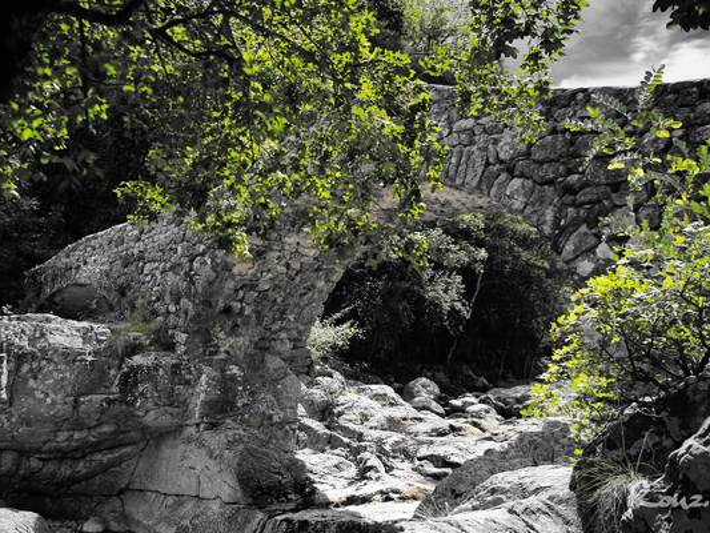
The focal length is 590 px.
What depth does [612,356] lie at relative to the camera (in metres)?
4.43

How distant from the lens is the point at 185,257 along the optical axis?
9.72 meters

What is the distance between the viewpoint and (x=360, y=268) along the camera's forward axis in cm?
2115

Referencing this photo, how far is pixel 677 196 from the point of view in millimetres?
5336

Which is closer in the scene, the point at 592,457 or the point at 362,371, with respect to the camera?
the point at 592,457

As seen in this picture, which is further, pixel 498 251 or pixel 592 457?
pixel 498 251

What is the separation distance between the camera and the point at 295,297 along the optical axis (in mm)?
10430

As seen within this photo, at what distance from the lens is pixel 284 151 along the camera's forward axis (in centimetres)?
502

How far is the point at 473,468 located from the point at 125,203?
176 inches

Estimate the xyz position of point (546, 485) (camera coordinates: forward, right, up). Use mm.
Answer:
(4685, 1508, -1724)

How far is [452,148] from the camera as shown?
7834 mm

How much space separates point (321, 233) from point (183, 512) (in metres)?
5.20

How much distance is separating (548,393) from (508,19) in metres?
2.80

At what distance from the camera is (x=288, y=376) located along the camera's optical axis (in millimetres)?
10303

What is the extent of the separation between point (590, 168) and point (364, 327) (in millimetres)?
14103

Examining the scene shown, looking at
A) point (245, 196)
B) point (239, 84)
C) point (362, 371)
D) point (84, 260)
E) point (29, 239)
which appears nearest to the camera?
point (239, 84)

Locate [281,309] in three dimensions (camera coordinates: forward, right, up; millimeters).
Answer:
(10340, -1283, -757)

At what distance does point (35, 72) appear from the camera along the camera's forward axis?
110 inches

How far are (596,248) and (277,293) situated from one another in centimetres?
532

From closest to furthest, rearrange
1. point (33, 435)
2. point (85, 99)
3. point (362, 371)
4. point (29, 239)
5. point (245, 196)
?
point (85, 99) < point (245, 196) < point (33, 435) < point (29, 239) < point (362, 371)

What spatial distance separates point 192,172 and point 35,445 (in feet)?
20.4

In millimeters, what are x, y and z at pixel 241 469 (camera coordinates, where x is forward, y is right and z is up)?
(8249, -1583, -2837)

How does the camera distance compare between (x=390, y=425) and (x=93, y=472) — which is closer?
(x=93, y=472)
